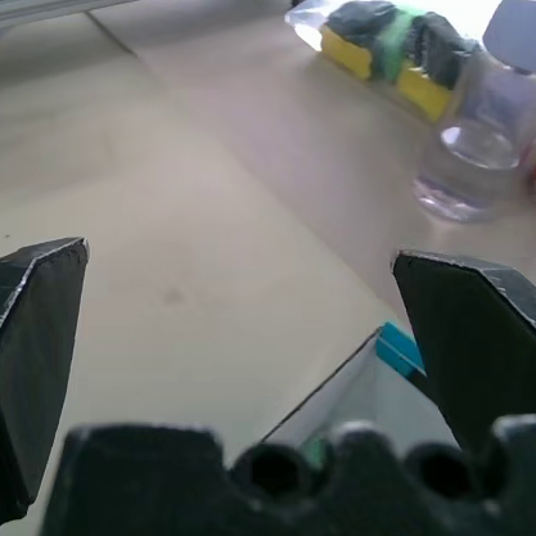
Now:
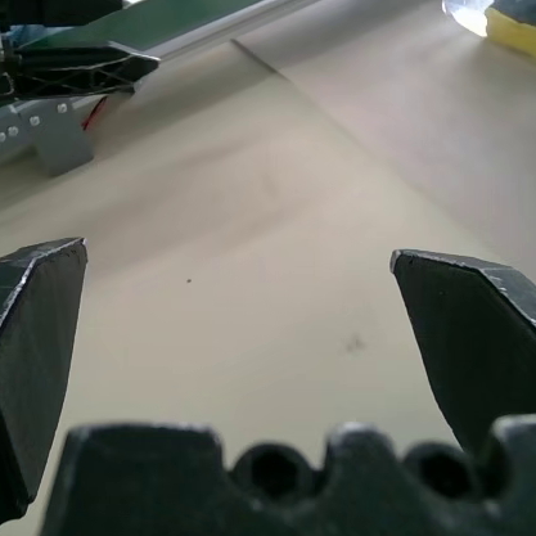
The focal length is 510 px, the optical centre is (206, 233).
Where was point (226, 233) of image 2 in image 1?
[60, 192]
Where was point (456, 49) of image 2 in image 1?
[295, 57]
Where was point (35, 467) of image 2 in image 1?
on the gripper
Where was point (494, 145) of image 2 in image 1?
[315, 140]
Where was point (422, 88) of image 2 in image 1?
[261, 85]
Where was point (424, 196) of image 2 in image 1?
[251, 175]
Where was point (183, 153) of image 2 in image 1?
[25, 114]
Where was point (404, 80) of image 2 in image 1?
[247, 76]
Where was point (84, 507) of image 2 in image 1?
on the gripper
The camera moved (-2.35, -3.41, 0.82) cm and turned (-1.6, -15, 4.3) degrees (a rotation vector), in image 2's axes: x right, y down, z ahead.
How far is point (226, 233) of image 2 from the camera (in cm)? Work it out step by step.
Match in image 1: (60, 192)
Lens distortion: small
Corrected for the turn = (60, 192) rotated by (1.6, 15, -4.3) degrees = (194, 185)
Disparity in y = 185 - 233 = -48 px
Pixels from centre = 185 - 233 = -48 px
Depth = (focal length × move down - pixels from centre × move ahead) / disparity = (510 × (-3.41) - (-48) × 0.82) / (-48) = (-1739.1 - (-39.36)) / (-48) = -1699.74 / (-48) = 35.4 cm
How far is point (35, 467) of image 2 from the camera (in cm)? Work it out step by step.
Match in image 1: it moves with the camera, so can't triangulate
Depth by eye ≈ 7.0 cm
